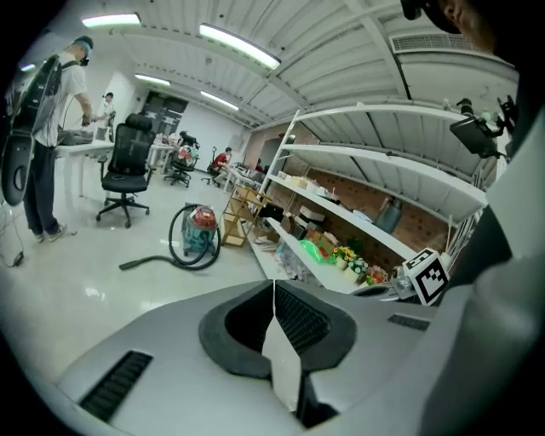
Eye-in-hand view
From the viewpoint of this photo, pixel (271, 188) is 2.8 meters away.
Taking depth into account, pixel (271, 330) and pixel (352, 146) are 2.2 meters apart.
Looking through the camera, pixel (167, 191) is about 2.2 meters away.
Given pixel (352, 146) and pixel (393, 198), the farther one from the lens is pixel (352, 146).
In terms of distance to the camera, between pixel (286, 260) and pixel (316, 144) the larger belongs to pixel (316, 144).
